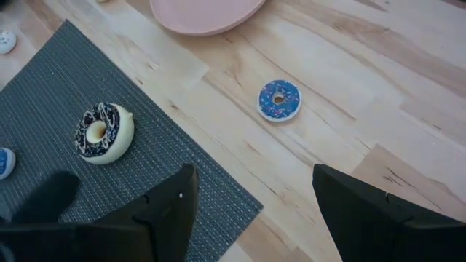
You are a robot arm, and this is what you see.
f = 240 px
The brown-iced cream donut at pixel (104, 132) — left of the gripper or not?
Yes

What's the along-axis gap between the gripper tips and the brown-iced cream donut at pixel (104, 132)? Measure in cm.
Roughly 18.8 cm

